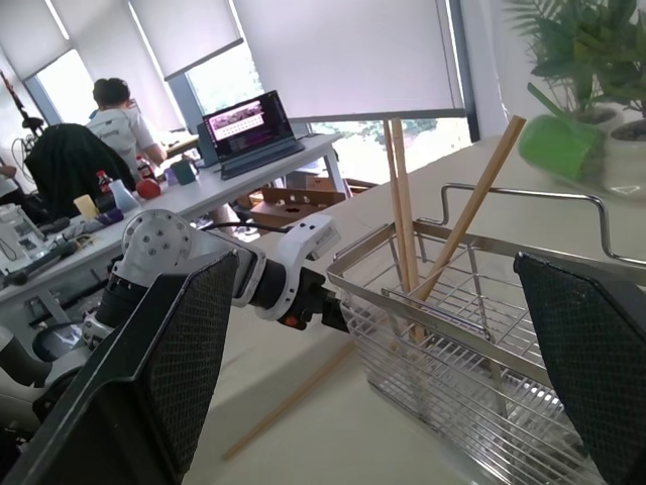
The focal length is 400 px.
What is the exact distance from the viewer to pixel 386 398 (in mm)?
342

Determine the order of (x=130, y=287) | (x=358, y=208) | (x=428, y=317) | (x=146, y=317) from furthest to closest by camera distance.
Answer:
(x=358, y=208) → (x=130, y=287) → (x=428, y=317) → (x=146, y=317)

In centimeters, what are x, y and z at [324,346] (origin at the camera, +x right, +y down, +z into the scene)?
(0.8, 11.2, 42.7)

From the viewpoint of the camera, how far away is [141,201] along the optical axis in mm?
1677

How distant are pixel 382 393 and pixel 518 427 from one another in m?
0.137

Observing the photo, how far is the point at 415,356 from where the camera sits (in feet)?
0.927

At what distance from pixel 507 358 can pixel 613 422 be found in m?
0.119

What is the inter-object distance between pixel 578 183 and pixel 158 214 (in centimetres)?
53.5

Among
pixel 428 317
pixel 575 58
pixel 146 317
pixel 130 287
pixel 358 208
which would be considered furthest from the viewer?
pixel 358 208

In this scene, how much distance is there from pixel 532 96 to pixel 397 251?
0.365 meters

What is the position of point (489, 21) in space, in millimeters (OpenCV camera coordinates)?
(240, -307, 549)

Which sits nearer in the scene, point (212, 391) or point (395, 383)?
point (212, 391)

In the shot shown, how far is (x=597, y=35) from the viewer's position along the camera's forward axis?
435 millimetres

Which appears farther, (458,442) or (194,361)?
(458,442)

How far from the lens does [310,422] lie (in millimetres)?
347

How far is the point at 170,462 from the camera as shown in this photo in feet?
0.218

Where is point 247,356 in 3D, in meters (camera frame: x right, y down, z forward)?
(-0.079, 0.130, 0.454)

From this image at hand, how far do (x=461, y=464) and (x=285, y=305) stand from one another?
183mm

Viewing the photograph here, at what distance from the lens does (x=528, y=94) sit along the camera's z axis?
54.6 cm

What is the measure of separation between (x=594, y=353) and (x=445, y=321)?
0.448 feet

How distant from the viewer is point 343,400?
1.170 ft

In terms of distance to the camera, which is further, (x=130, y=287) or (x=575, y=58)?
(x=575, y=58)

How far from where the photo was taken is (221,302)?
0.090m
